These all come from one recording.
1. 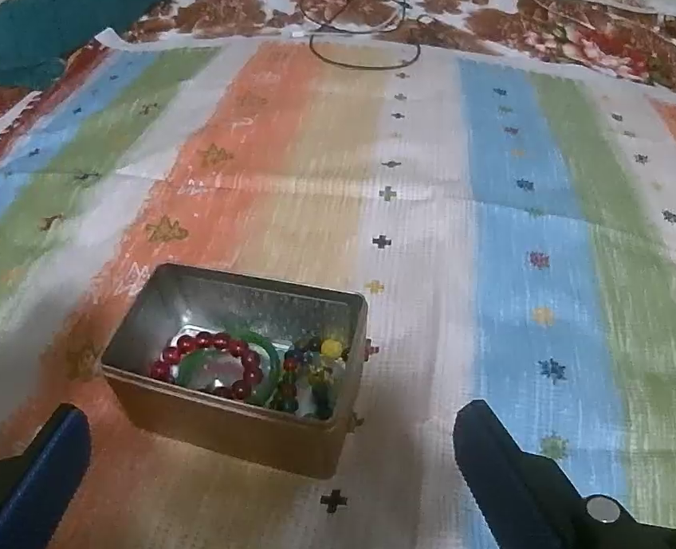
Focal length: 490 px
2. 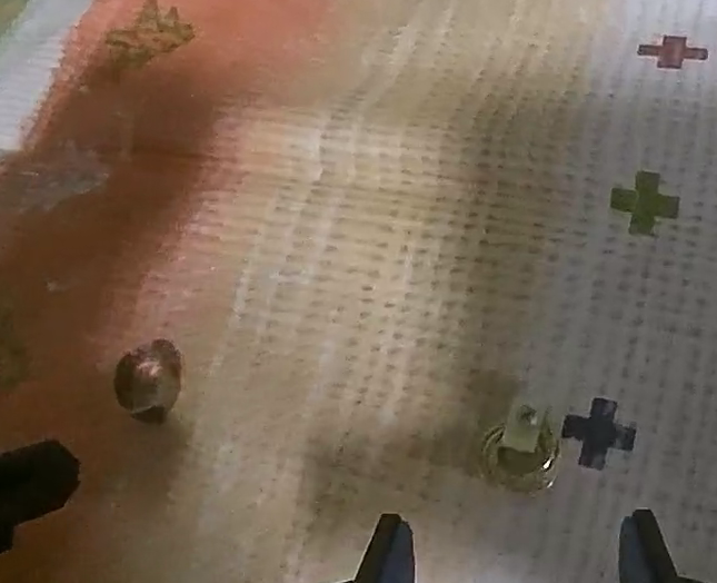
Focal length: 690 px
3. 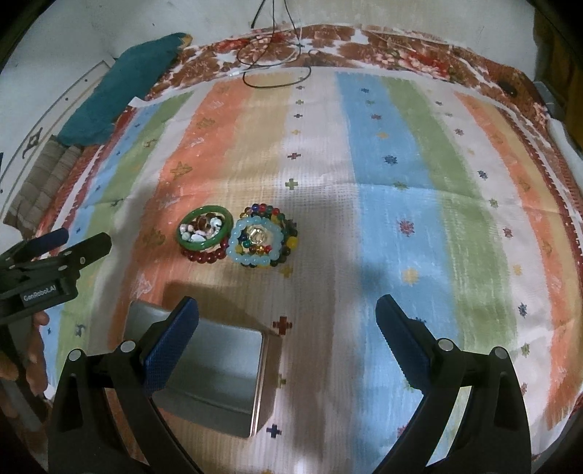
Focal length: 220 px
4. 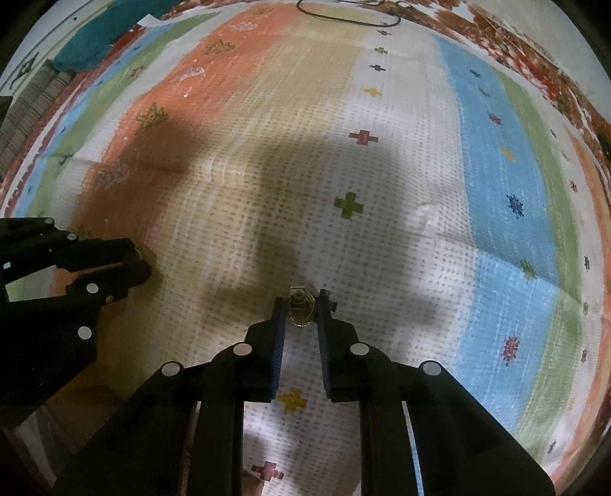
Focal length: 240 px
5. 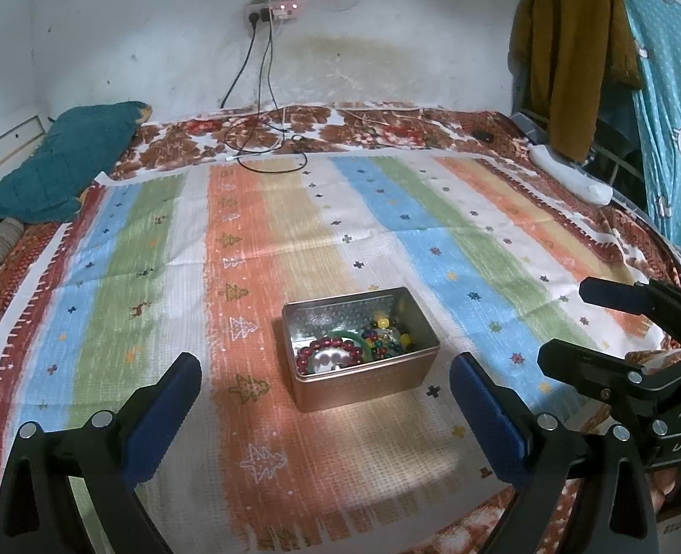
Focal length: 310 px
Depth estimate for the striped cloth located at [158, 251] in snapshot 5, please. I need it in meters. Approximately 0.454 meters
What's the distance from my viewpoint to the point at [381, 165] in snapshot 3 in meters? Approximately 0.288 meters
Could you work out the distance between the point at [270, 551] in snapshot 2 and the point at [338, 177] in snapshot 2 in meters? Approximately 0.101 meters
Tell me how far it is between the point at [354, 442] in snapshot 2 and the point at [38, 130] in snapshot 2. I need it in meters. Approximately 0.184 meters
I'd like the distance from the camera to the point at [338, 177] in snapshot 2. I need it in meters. Approximately 0.191 meters
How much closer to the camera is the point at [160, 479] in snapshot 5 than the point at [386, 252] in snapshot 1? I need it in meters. 0.213 meters
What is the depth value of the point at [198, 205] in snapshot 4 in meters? Approximately 0.136 meters
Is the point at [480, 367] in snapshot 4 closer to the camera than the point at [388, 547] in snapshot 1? Yes
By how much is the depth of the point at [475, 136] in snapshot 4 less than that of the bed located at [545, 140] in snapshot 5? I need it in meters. 0.884 meters
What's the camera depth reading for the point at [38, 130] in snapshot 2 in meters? Approximately 0.246 meters
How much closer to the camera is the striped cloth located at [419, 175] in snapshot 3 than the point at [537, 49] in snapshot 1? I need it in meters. 0.499 meters
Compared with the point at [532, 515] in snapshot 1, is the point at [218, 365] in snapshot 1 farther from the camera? Yes
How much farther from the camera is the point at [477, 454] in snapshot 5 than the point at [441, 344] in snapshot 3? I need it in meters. 0.183 meters
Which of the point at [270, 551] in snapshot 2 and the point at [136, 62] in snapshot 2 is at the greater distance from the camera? The point at [136, 62] in snapshot 2
